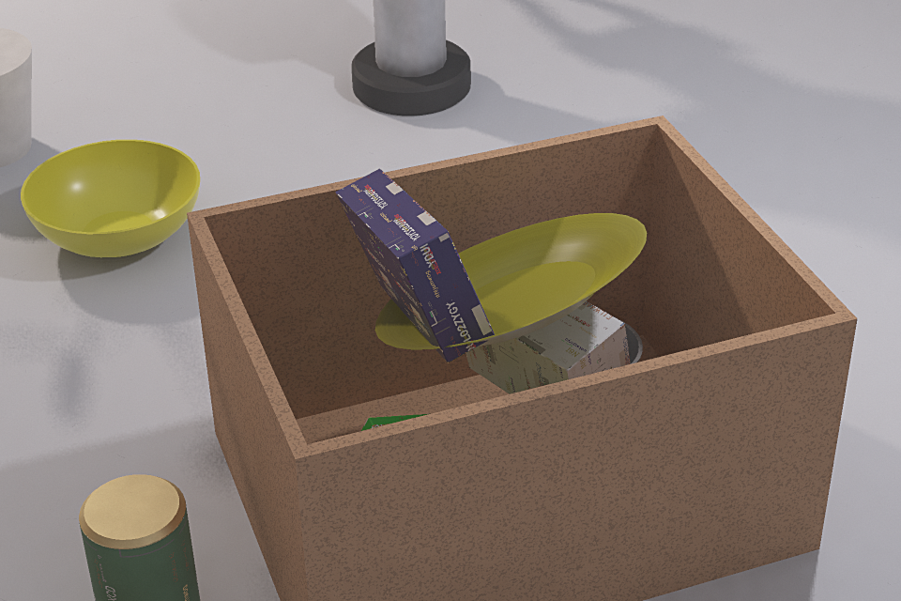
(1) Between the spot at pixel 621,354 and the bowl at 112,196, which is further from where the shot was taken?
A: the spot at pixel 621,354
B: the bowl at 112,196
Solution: B
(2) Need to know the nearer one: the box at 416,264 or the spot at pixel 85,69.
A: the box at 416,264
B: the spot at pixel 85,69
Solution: A
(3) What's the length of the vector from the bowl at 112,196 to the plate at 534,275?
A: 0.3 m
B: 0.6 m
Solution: B
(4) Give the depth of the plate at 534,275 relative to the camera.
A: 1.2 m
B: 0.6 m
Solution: A
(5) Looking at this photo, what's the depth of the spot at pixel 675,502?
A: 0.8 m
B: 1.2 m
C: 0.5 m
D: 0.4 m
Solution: B
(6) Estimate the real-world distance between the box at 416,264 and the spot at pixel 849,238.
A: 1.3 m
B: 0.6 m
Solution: B
